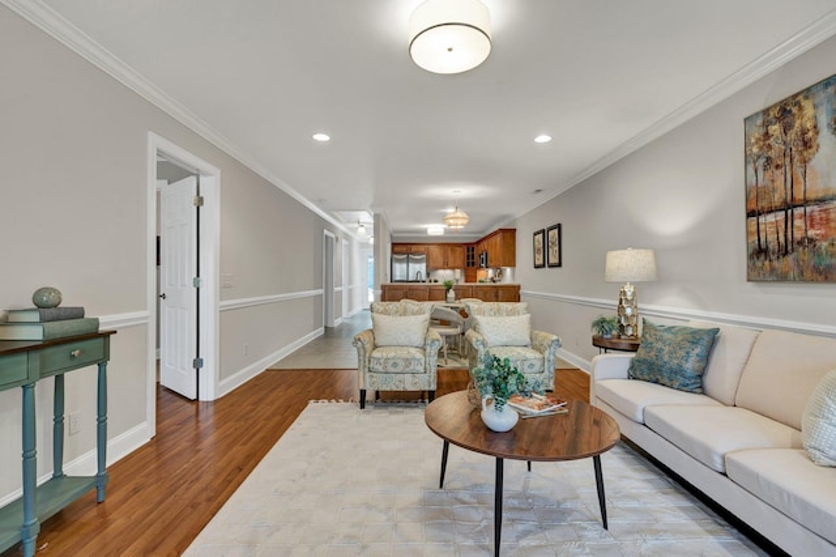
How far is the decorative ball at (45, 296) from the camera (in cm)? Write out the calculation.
Edge pixels: (31, 297), (62, 297)
Actual size ≈ 14.2 cm
Apparent size = 62 − 31 = 31 px
Focal length ≈ 390 px
Distance = focal length × actual size / apparent size = 390 × 14.2 / 31 = 178.6 cm
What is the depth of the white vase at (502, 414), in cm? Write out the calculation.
Edge pixels: (480, 414), (518, 414)
Actual size ≈ 18.5 cm
Apparent size = 518 − 480 = 38 px
Distance = focal length × actual size / apparent size = 390 × 18.5 / 38 = 189.9 cm
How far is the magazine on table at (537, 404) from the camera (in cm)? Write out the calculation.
Edge pixels: (512, 407), (565, 401)
Actual size ≈ 30.5 cm
Apparent size = √((565 − 512)² + (407 − 401)²) = 53 px
Distance = focal length × actual size / apparent size = 390 × 30.5 / 53 = 224.4 cm
